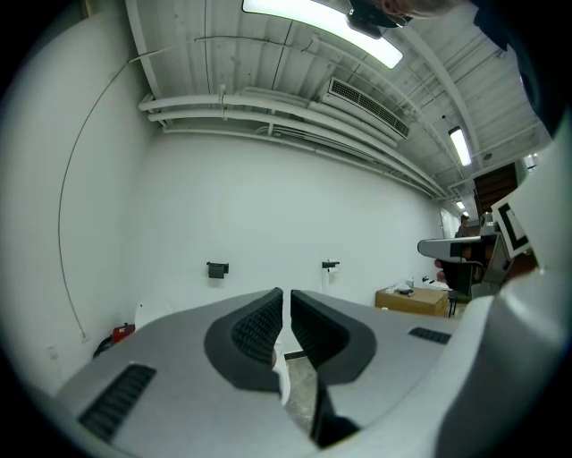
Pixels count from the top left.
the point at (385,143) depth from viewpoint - 1361 millimeters.
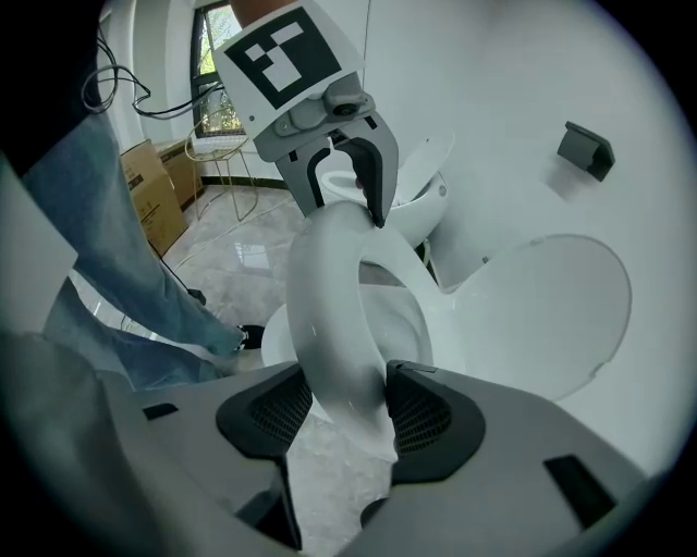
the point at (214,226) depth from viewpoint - 915 millimeters.
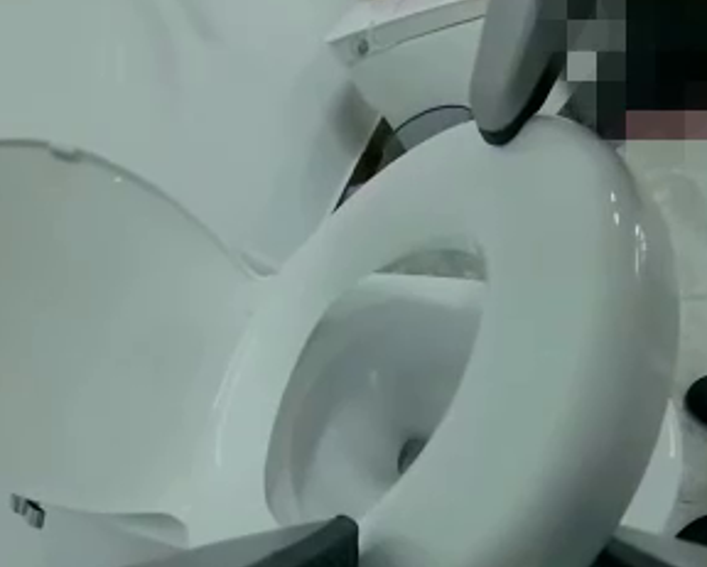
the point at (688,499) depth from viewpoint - 357 millimeters.
